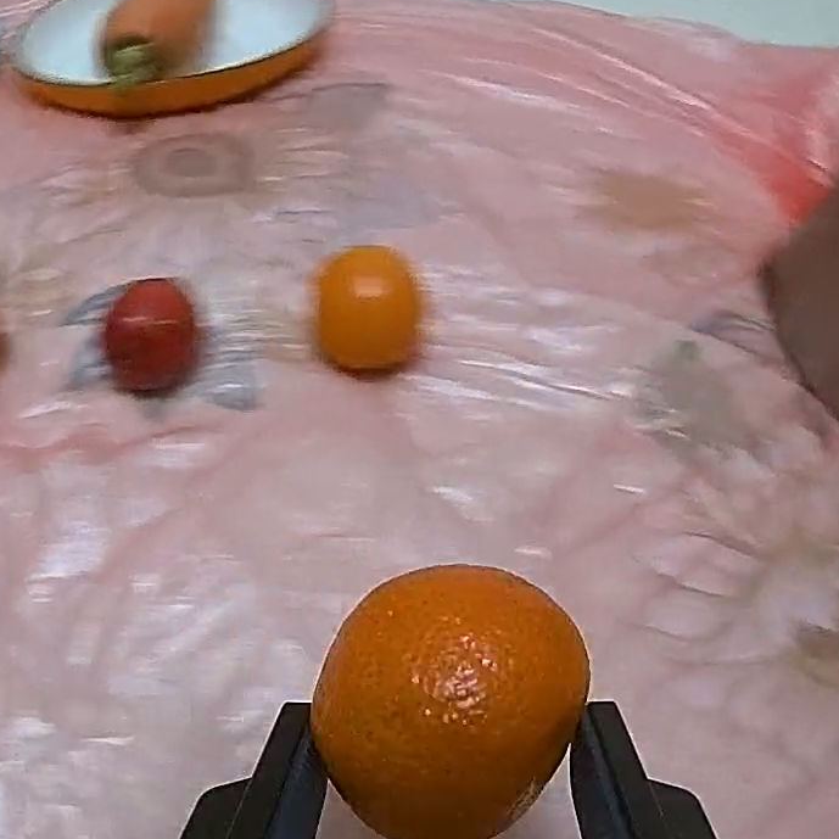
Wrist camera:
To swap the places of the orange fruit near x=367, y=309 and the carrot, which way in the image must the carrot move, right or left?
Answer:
right
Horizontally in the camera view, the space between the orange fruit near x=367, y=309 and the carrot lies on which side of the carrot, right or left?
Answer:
right
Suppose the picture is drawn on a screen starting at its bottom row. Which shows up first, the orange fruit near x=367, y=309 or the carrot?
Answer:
the orange fruit
